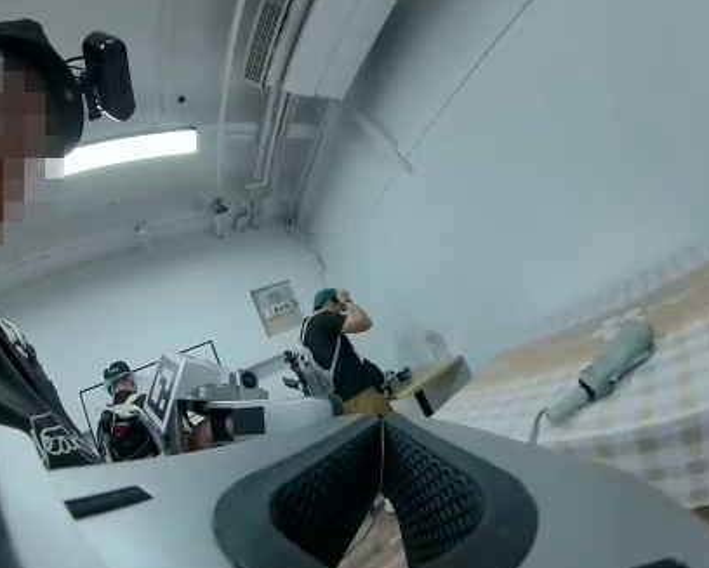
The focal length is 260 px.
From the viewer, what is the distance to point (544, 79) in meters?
0.890

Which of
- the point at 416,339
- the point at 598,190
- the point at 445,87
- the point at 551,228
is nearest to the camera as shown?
the point at 598,190

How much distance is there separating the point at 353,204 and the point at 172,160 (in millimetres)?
1739

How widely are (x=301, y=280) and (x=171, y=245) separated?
1494 millimetres

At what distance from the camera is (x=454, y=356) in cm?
185.0

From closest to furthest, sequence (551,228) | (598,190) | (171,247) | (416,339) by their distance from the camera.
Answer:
1. (598,190)
2. (551,228)
3. (416,339)
4. (171,247)

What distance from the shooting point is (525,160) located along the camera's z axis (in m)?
1.113

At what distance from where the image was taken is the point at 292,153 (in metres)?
2.549

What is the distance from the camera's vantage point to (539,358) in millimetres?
762

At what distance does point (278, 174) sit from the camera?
2.685 m

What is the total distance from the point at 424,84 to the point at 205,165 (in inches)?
81.72

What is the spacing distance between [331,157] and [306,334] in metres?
1.750

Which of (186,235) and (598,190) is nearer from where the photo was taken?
(598,190)

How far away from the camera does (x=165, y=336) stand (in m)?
2.221

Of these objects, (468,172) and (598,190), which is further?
(468,172)

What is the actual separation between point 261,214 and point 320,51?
6.428 feet

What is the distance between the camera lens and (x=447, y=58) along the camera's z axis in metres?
1.247

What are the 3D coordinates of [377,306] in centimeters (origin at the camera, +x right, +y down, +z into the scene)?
(22.2, 21.7, 249.4)

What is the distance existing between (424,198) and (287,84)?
1255 mm

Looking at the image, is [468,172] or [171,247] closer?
[468,172]

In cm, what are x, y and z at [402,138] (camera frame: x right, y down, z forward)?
(32.6, -105.2, 172.2)

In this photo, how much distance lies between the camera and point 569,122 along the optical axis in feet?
2.878

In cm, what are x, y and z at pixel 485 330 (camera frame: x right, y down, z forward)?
(86.6, 31.4, 159.3)
